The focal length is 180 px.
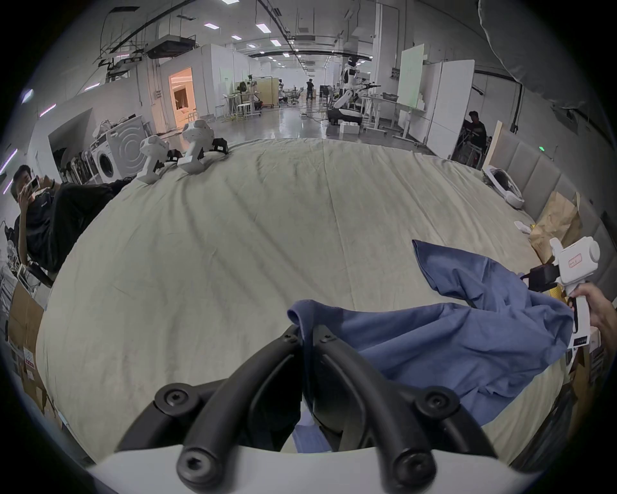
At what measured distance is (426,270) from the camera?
25.2cm

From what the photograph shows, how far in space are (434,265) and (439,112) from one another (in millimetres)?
3437

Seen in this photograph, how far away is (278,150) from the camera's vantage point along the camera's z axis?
601mm

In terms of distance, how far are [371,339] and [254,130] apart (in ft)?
13.267

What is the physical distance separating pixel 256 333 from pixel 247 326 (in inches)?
0.58

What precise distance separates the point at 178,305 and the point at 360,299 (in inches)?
9.81

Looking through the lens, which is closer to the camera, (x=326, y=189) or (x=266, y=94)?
(x=326, y=189)

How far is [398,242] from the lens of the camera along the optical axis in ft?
0.979

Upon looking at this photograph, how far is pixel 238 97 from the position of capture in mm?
4191

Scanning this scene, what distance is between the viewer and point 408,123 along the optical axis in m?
2.937

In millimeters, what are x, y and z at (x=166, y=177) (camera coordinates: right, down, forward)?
(-523, -261, 506)

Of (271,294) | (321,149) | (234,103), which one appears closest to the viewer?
(271,294)

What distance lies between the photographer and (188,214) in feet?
1.115

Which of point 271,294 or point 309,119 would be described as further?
point 309,119

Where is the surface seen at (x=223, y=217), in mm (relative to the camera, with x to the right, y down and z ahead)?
(-165, -59, 330)

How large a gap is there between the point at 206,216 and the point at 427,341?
1.380 feet

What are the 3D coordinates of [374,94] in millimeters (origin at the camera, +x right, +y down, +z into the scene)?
(1362, -3162, 2728)

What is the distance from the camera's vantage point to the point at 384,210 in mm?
361

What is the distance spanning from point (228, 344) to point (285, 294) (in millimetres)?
95

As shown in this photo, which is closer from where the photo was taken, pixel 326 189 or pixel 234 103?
pixel 326 189

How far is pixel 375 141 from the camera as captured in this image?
2.582 metres

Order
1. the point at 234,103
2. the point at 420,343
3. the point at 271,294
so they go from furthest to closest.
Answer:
the point at 234,103
the point at 271,294
the point at 420,343

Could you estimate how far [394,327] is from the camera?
0.177m
